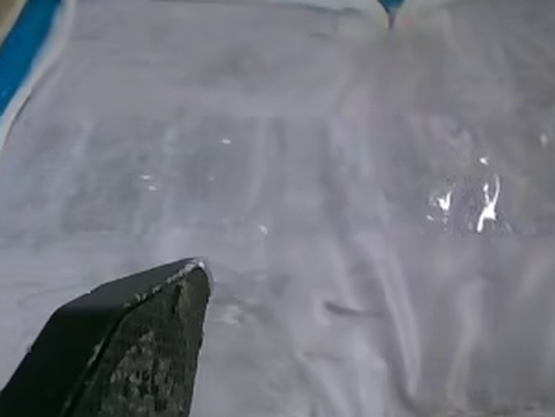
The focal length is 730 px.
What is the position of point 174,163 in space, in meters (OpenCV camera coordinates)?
(-0.019, -0.009, 0.139)

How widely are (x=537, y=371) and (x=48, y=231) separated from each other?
0.082 m

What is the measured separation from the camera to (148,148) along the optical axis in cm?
14.3

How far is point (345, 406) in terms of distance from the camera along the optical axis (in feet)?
0.320

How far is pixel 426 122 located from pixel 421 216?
0.088 feet

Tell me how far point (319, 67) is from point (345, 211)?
47 mm

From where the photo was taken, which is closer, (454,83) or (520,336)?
(520,336)

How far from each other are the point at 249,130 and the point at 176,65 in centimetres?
3.1

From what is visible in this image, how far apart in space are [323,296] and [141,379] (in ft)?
0.131

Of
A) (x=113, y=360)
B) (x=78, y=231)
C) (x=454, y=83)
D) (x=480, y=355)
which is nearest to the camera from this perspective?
(x=113, y=360)

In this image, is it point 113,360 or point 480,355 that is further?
point 480,355

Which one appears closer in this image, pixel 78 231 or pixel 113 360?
pixel 113 360

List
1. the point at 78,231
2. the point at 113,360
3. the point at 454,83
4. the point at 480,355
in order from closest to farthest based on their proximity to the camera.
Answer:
1. the point at 113,360
2. the point at 480,355
3. the point at 78,231
4. the point at 454,83

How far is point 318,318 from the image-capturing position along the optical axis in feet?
0.357

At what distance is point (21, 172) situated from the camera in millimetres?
141

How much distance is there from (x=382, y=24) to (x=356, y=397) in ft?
0.335

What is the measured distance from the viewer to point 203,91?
6.17 inches

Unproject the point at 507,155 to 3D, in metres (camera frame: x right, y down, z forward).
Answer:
(0.043, -0.010, 0.131)

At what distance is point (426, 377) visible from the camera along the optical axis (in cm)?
9.9

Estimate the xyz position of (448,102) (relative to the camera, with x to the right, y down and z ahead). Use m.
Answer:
(0.035, -0.022, 0.146)

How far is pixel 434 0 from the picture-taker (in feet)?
0.586

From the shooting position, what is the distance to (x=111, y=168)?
13.9 centimetres

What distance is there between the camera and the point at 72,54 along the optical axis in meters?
0.172
